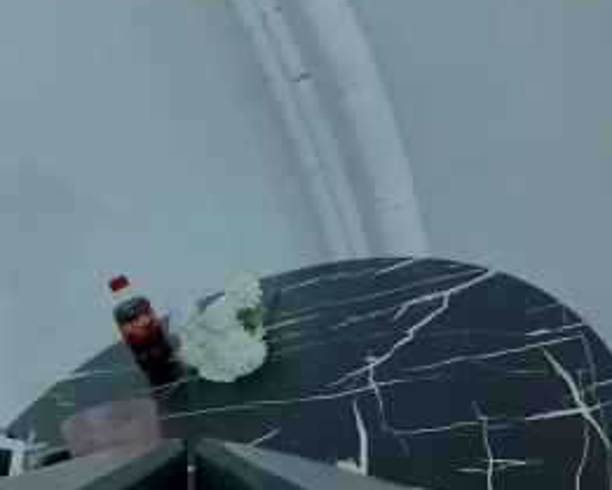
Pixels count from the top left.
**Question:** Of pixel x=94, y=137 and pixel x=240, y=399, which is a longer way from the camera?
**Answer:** Pixel x=94, y=137.

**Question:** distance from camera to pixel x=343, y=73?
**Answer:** 648 millimetres.

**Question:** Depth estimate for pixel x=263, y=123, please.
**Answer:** 1066 millimetres.

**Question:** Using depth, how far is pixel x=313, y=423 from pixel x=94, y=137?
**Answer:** 850 millimetres.

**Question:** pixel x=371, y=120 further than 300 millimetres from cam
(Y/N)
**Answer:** Y.

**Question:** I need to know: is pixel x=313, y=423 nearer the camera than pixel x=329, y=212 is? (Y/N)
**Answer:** Y.

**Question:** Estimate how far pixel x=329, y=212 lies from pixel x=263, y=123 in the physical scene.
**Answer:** 406 millimetres.

